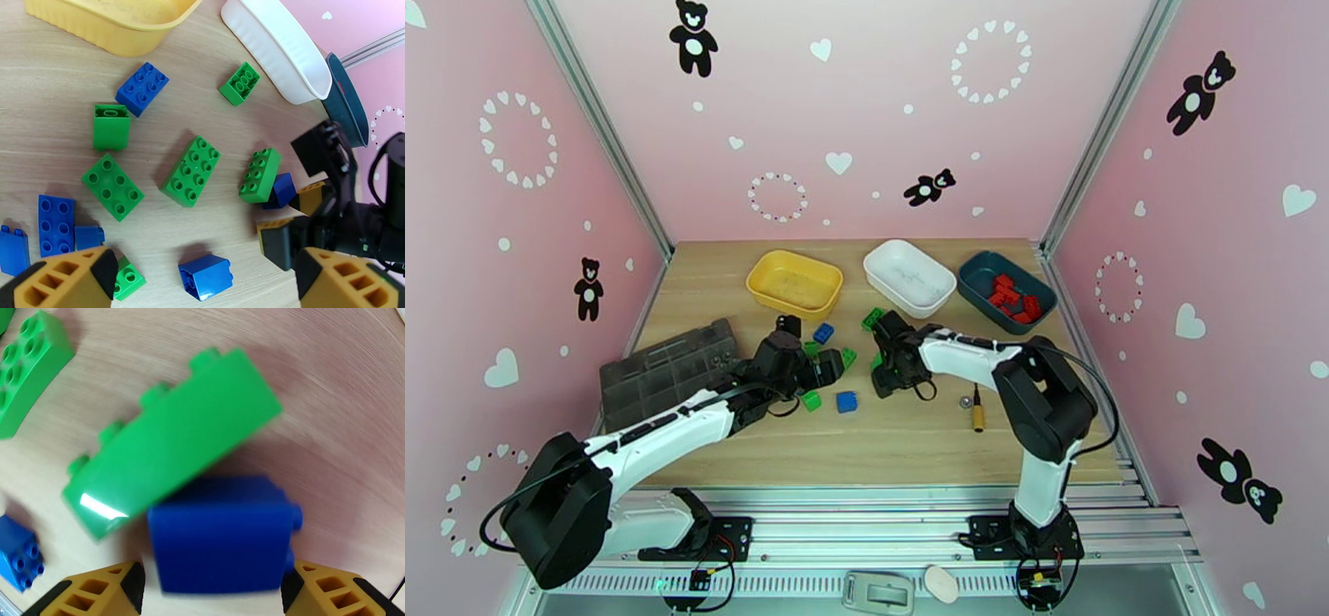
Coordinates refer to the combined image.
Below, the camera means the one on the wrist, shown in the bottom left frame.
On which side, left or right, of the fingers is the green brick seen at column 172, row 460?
Left.
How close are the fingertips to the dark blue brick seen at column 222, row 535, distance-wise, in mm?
48mm.
